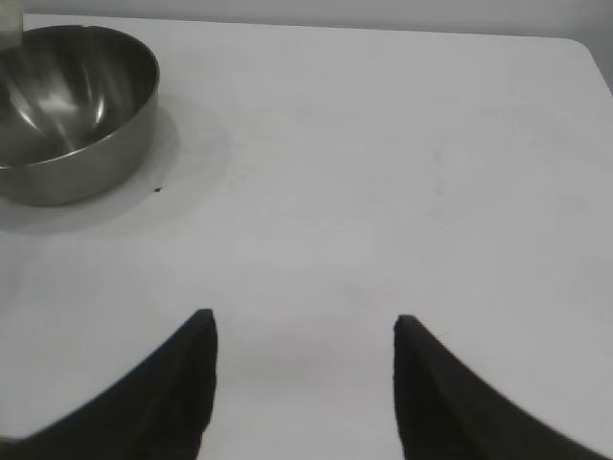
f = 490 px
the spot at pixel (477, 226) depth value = 40.1 centimeters
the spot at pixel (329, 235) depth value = 39.5 centimeters
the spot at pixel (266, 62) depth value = 54.8 centimeters
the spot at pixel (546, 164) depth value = 44.3 centimeters
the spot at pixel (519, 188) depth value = 42.6 centimeters
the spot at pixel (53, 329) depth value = 34.7 centimeters
